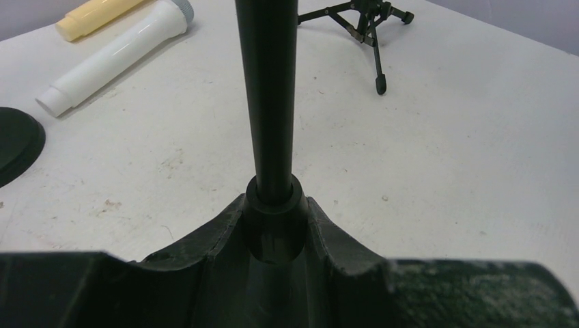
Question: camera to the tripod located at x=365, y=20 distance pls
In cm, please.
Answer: about 39.2cm

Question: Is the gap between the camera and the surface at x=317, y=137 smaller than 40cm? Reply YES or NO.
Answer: YES

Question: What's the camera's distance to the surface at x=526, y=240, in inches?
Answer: about 10.0in

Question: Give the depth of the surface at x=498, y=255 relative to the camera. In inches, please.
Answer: about 9.7in

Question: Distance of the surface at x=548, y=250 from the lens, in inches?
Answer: about 9.8in

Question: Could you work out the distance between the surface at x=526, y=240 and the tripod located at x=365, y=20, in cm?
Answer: about 31.2cm

